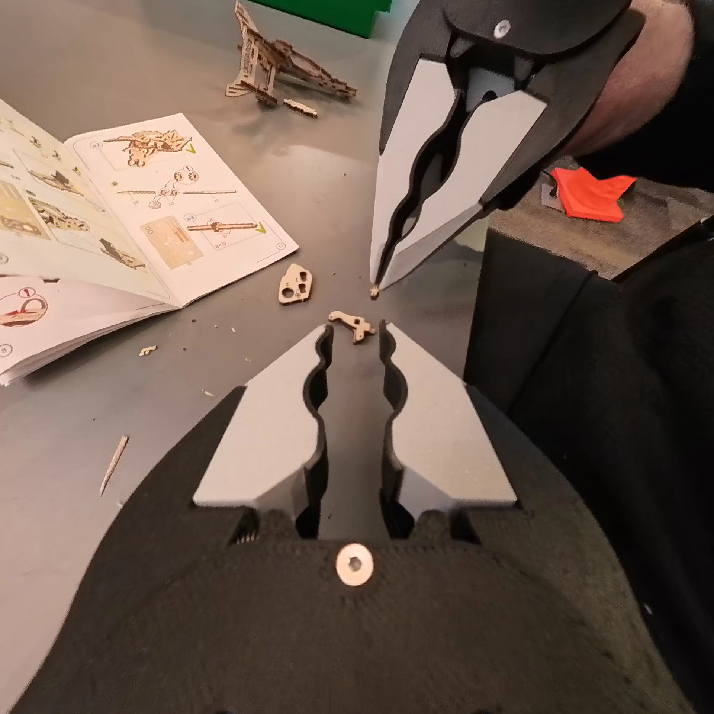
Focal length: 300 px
* **estimated depth of the toothed strip near [300, 108]:** 27.4 centimeters
* **pixel [459, 616] depth from viewpoint:** 4.4 centimeters
* **range to the open instruction booklet near [154, 200]:** 20.9 centimeters
* **measured depth of the partly built wooden model near [275, 68]:** 25.9 centimeters
